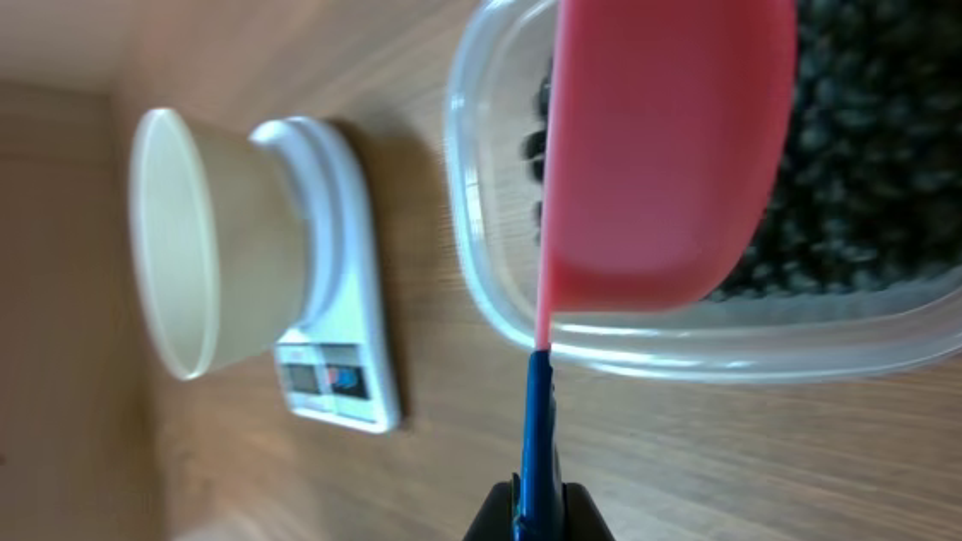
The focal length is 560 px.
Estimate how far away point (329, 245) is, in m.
0.345
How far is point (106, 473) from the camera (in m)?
0.913
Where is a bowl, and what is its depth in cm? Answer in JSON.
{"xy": [824, 336], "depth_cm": 11.9}
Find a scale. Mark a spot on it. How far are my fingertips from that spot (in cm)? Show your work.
Where the fingertips would meet: at (541, 511), depth ≈ 9.5 cm
Scale: at (336, 374), depth ≈ 39.0 cm
Forward = object depth - fingertip depth = 39.0 - 9.5 = 29.5 cm
Right of the fingertips ≈ -14.4 cm
Down from the fingertips ≈ 1.2 cm
Straight-line distance = √(forward² + right² + down²) = √(29.5² + (-14.4)² + 1.2²) = 32.8 cm
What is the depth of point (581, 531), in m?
0.073
